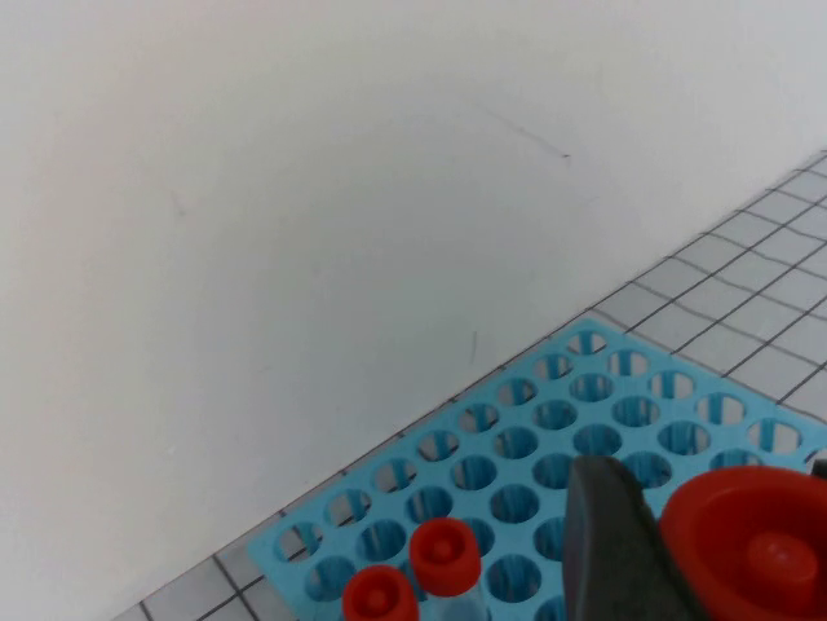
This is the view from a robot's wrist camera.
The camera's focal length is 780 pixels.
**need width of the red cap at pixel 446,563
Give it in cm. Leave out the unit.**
3.0

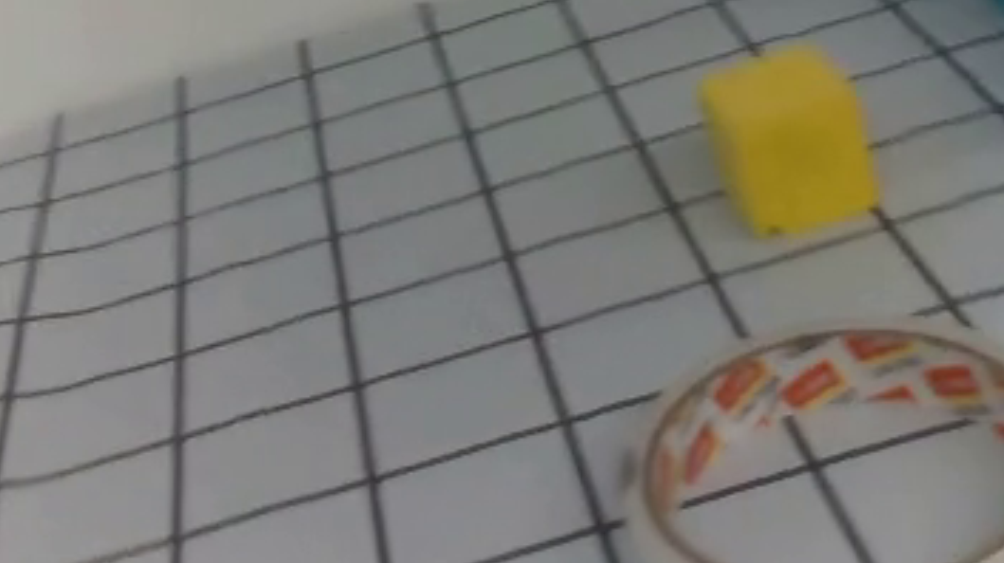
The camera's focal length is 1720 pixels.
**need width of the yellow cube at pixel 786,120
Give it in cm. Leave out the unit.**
4.0

